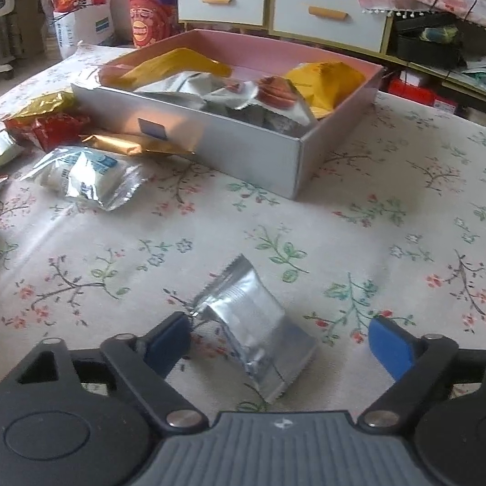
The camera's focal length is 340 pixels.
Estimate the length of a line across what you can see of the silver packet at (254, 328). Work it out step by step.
Actual size ≈ 5.5 cm
Endpoints: (212, 281), (297, 376)
Size in the image = √((297 - 212)² + (376 - 281)²) = 127 px
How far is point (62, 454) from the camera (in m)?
0.038
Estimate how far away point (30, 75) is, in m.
1.264
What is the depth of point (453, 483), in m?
0.036
